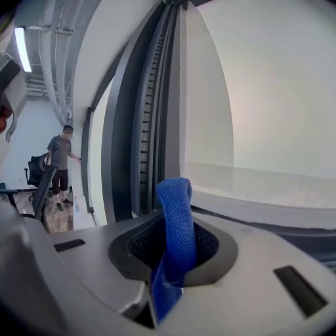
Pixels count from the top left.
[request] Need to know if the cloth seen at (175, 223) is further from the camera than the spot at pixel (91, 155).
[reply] no
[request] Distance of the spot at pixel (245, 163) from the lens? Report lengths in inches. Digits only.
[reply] 4.5
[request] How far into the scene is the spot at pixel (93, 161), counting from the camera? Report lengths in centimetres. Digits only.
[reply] 103.6
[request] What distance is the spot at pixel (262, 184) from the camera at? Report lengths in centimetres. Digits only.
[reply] 9.9
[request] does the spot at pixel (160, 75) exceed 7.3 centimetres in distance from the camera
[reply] yes
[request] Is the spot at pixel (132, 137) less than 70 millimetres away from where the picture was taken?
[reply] no
